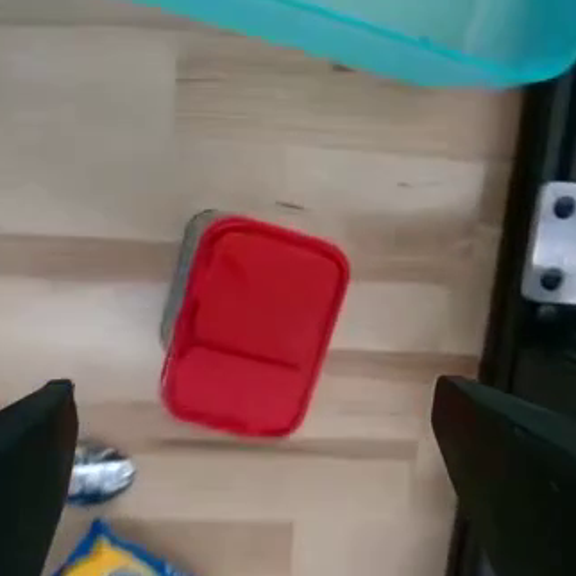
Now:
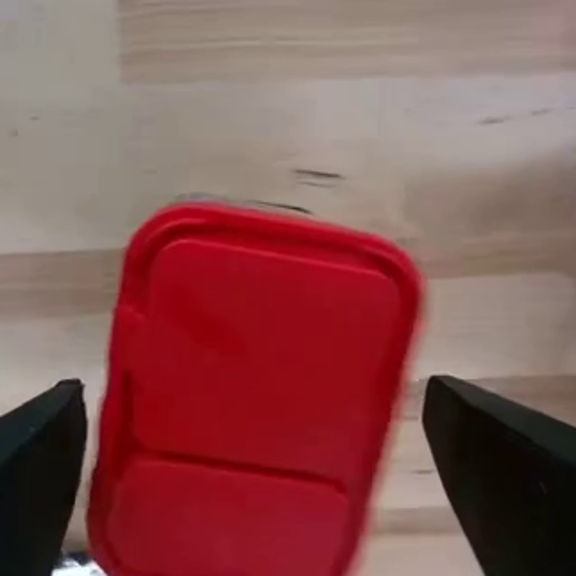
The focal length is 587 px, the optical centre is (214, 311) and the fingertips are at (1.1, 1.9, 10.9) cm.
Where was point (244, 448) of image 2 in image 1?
[251, 345]
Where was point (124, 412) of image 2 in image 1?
[190, 322]
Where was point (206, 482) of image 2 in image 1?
[229, 363]
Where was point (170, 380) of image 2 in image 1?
[219, 304]
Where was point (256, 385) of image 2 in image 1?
[262, 311]
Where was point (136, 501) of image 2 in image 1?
[191, 370]
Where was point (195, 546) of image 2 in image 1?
[218, 398]
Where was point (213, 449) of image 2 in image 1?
[235, 344]
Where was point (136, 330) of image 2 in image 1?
[204, 275]
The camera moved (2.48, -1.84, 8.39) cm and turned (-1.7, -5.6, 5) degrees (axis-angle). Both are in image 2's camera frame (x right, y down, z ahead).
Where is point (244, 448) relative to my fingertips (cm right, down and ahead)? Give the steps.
In image 1: (251, 345)
Lens distortion: small
With the camera's turn undone = (251, 345) rotated by (1.7, 5.6, -5) degrees = (311, 322)
Parallax in y = 322 - 448 = -126 px
Pixels from centre = 322 - 311 = 11 px
Depth = (focal length * move down - pixels from centre * move ahead) / parallax = (587 * (-1.84) - 11 * 8.39) / (-126) = (-1080.08 - 92.29) / (-126) = -1172.37 / (-126) = 9.3 cm
Right of the camera = (x - centre x) * depth / focal length = (244 - 214) * 9.3 / 587 = 0.5 cm
Down from the camera = (y - centre y) * depth / focal length = (448 - 311) * 9.3 / 587 = 2.2 cm
Offset = (right, down, depth) - fingertips = (0.5, 2.2, 9.3) - (1.1, 1.9, 10.9) = (-0.6, 0.3, -1.6) cm
If I closed now, would that point be between the fingertips? yes
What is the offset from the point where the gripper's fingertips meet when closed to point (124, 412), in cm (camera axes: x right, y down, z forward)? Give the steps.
In image 1: (190, 322)
Lens distortion: small
With the camera's turn undone = (190, 322) rotated by (1.7, 5.6, -5) degrees = (248, 304)
Parallax in x = 248 - 124 = 124 px
Pixels from centre = 248 - 214 = 34 px
Depth = (focal length * move right - pixels from centre * move ahead) / parallax = (587 * 2.48 - 34 * 8.39) / 124 = (1455.76 - 285.26) / 124 = 1170.5 / 124 = 9.4 cm
Right of the camera = (x - centre x) * depth / focal length = (124 - 214) * 9.4 / 587 = -1.4 cm
Down from the camera = (y - centre y) * depth / focal length = (412 - 311) * 9.4 / 587 = 1.6 cm
Offset = (right, down, depth) - fingertips = (-1.4, 1.6, 9.4) - (1.1, 1.9, 10.9) = (-2.5, -0.3, -1.5) cm
If I closed now, would that point be between the fingertips? maybe
